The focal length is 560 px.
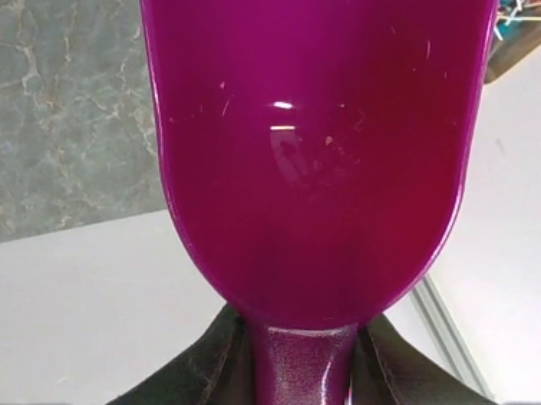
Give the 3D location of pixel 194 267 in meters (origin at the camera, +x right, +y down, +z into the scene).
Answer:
(-0.086, 0.075, 0.646)

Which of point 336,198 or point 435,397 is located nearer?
point 435,397

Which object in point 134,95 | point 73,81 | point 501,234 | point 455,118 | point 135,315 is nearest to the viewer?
point 455,118

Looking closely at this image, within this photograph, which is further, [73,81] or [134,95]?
[134,95]

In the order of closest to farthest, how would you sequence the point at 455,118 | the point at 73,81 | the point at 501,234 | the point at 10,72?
the point at 455,118, the point at 10,72, the point at 73,81, the point at 501,234

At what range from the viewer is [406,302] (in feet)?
2.59

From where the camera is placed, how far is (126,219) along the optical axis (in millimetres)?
629

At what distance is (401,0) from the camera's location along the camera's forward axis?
0.10m

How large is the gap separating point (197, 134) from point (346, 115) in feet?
0.09

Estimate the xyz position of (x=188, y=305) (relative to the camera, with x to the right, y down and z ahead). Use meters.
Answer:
(-0.089, 0.114, 0.624)

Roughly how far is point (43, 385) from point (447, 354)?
0.53 metres

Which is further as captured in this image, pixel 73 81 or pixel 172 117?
pixel 73 81

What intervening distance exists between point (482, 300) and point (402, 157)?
0.71m

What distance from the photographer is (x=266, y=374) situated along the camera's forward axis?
4.71 inches

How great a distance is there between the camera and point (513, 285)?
707 millimetres

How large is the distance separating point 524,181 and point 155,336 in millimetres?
472

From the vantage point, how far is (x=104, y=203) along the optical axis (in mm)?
551

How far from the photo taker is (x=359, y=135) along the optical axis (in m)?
0.11

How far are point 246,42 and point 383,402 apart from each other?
0.218 feet

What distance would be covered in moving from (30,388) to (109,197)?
0.19 meters

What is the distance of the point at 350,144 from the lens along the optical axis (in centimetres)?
10.9

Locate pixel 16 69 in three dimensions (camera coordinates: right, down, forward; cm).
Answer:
(-14.6, -7.6, 33.6)

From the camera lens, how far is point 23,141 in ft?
1.32
